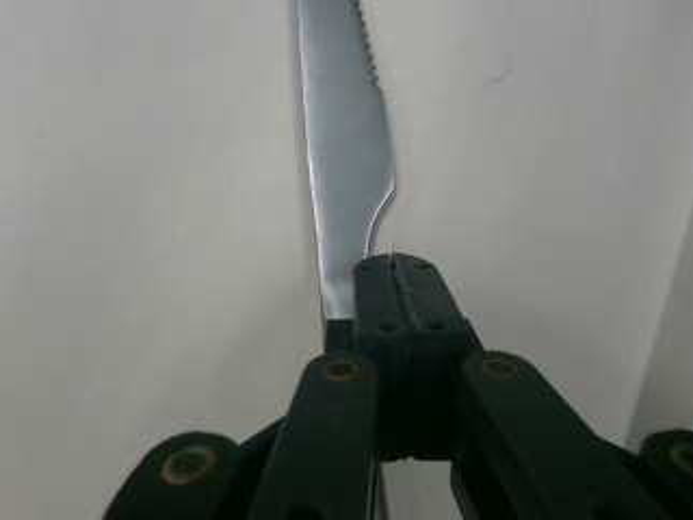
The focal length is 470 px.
Operator: Need to know how much deeper the spot at pixel x=600, y=159 is than the spot at pixel x=358, y=388. A rough figure will do. Tell me briefly.
Robot: It's 6cm farther away.
Operator: From this vantage point, how far off is the spot at pixel x=369, y=157? A rough figure will do. Tell me briefly.
Robot: It's about 12cm away.
Operator: Judging from the image, how far is the spot at pixel x=358, y=388 from the spot at pixel x=600, y=159? A rough figure will do. Tell me briefly.
Robot: approx 10cm
